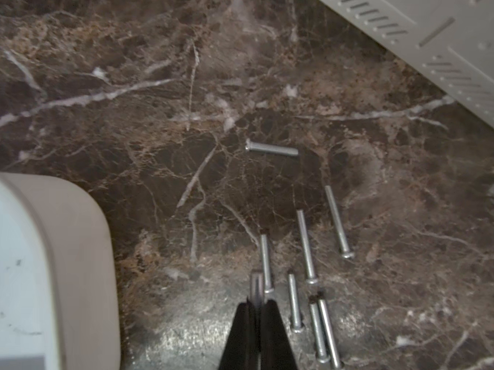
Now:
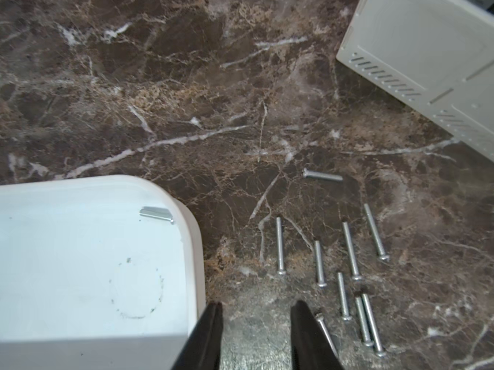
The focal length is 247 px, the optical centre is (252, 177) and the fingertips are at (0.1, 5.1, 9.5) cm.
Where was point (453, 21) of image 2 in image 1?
out of view
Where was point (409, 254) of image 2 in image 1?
[380, 249]
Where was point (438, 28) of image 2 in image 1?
out of view
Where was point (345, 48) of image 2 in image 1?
out of view
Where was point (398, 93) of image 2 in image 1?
[377, 32]
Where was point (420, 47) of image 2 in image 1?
out of view
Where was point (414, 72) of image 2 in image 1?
out of view
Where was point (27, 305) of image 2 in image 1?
out of view
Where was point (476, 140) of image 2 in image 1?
[477, 100]
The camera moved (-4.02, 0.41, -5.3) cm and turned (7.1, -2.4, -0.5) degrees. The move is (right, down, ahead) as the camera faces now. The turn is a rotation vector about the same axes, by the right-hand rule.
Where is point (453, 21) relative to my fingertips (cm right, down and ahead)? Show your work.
Match in image 1: out of view, so can't triangulate
Depth ≈ 13.4 cm
Right of the camera ≈ 11.0 cm
Down from the camera ≈ -7.9 cm
Offset = (right, down, depth) - fingertips = (11.0, -7.9, 13.4) - (0.1, 5.1, 9.5) = (10.9, -13.0, 3.9) cm
Between the fingers? no
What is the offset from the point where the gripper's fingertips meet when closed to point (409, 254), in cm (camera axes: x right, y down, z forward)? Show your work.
Match in image 1: (380, 249)
Lens distortion: small
With the camera's turn undone = (380, 249) rotated by (-7.1, 2.4, 0.5) degrees = (399, 287)
Parallax in y = 287 - 254 = 33 px
Pixels from centre = 287 - 177 = 110 px
Depth = (focal length · move down - pixels from centre · move ahead) / parallax = (247 · 0.41 - 110 · (-5.3)) / 33 = (101.27 - (-583)) / 33 = 684.27 / 33 = 20.7 cm
Right of the camera ≈ 13.3 cm
Down from the camera ≈ 6.1 cm
Offset = (right, down, depth) - fingertips = (13.3, 6.1, 20.7) - (0.1, 5.1, 9.5) = (13.2, 1.0, 11.2) cm
Between the fingers? no
